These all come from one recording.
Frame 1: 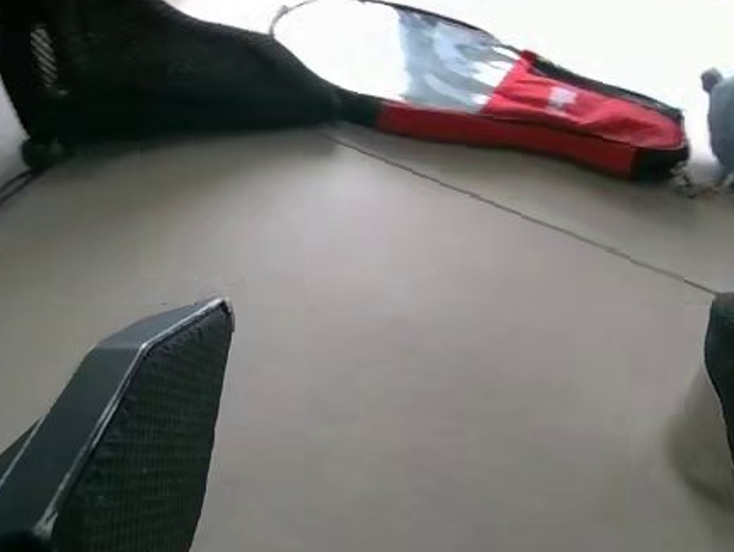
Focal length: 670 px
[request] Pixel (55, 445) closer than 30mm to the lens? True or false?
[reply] False.
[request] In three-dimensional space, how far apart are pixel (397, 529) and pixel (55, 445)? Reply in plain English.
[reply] I'd say 144mm.
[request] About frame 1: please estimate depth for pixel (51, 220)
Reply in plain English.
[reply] Close to 266mm.
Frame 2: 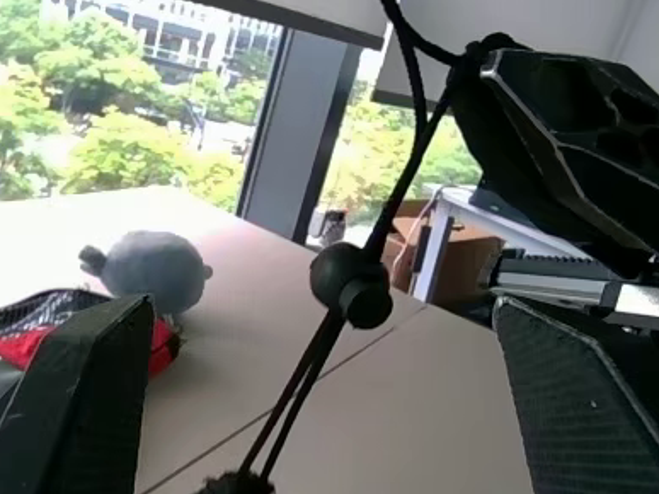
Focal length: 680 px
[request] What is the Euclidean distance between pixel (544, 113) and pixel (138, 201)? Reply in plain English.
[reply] Close to 734mm.
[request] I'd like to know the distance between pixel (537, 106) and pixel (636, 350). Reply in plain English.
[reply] That's roughly 47mm.
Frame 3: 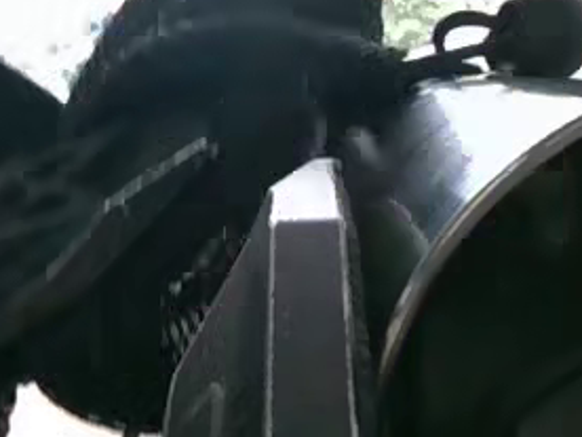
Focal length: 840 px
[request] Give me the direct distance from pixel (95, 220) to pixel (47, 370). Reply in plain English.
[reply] Approximately 29mm.
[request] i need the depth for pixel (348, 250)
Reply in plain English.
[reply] Its depth is about 72mm.
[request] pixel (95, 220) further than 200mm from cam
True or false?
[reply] False.
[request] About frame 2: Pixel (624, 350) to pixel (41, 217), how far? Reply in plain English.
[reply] It's about 670mm.
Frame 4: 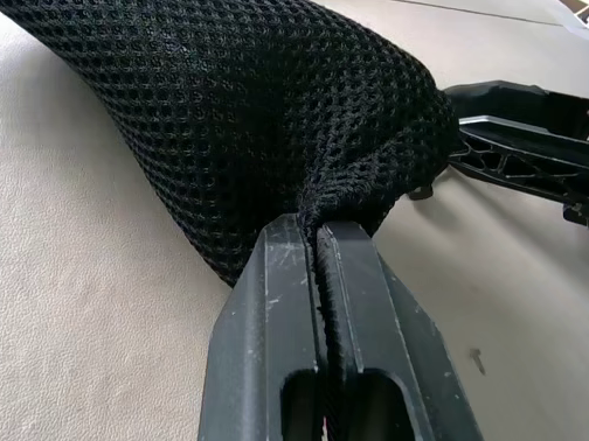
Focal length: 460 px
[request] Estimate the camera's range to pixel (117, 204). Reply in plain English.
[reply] 121mm from the camera.
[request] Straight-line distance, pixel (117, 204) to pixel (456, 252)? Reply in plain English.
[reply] It comes to 134mm.
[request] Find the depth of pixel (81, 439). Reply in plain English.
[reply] It's roughly 93mm from the lens.
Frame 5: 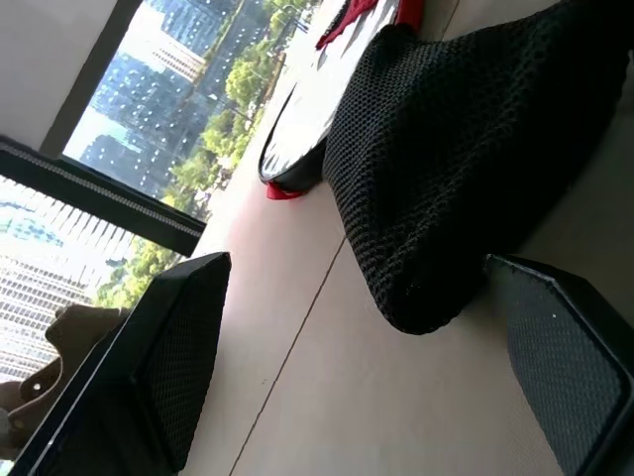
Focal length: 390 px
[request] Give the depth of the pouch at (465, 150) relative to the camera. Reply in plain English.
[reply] The depth is 101mm.
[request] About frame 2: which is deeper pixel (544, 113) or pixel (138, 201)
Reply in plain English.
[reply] Probably pixel (138, 201).
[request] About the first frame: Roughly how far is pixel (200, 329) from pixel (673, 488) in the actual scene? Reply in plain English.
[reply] Straight line: 188mm.
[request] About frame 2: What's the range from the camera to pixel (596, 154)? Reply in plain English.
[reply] The camera is 116mm from pixel (596, 154).
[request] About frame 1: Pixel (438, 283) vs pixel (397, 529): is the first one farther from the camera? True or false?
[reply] True.
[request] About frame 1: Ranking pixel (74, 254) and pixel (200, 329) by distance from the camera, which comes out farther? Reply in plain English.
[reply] Pixel (74, 254), it's more distant.
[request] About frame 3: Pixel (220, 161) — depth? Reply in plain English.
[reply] It's about 121mm away.
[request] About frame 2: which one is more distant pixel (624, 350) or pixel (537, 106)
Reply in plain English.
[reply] It's pixel (537, 106).
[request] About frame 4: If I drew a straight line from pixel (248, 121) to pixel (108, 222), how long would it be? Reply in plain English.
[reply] 46mm or so.
